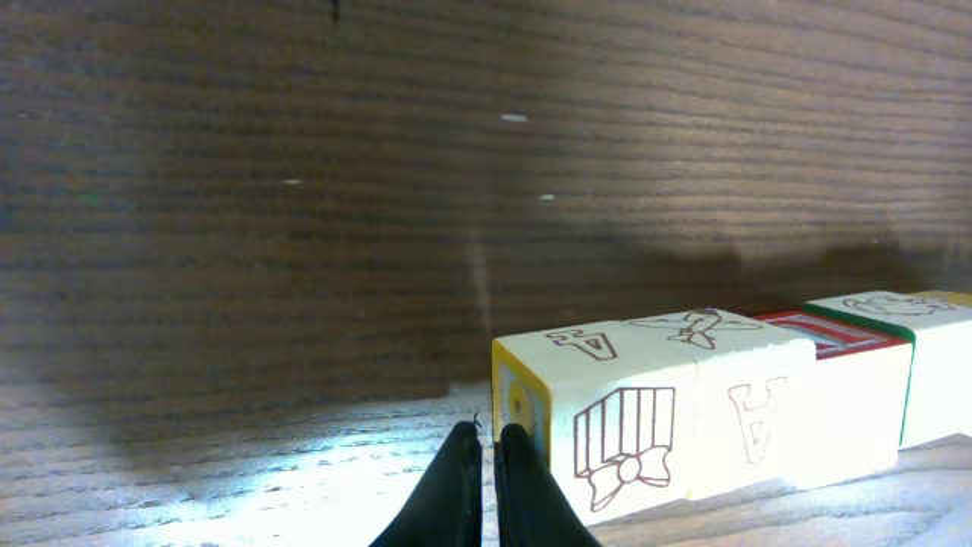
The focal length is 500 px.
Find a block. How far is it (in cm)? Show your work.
Position in the image: (848, 404)
Endpoints: (830, 317), (861, 474)
Size in the image = sqrt((861 - 830)**2 + (474 - 317)**2) = 160 px
Actual size ~ 3.8 cm
Depth = focal length * actual size / size in the image = 500 * 3.8 / 160 = 11.9 cm
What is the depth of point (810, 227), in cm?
13.6
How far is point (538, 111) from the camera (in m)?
0.103
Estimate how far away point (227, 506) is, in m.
0.098
